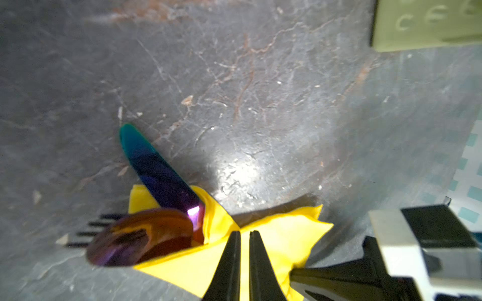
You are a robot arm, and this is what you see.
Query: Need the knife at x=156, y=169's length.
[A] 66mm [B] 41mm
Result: [A]
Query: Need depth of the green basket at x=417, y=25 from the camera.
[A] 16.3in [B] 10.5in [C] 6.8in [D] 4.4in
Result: [D]
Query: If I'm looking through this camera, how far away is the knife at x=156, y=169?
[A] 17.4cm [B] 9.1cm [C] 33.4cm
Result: [B]
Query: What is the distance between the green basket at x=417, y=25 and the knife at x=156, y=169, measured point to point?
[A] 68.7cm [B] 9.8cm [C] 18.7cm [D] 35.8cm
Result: [C]
